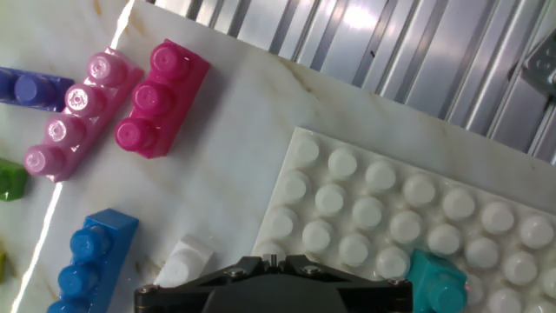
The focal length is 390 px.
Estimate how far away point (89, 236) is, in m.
0.308
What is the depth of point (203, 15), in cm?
35.4
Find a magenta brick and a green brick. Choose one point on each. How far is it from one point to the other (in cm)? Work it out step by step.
Magenta brick: pixel (162, 96), depth ≈ 30.3 cm
Green brick: pixel (14, 174), depth ≈ 35.2 cm
Offset in the image plane ≈ 16.0 cm
Depth offset = 35.2 - 30.3 = 4.9 cm
Distance = √(offset in the image plane² + depth offset²) = √(16.0² + 4.9²) = 16.7 cm
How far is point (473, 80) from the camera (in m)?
0.346
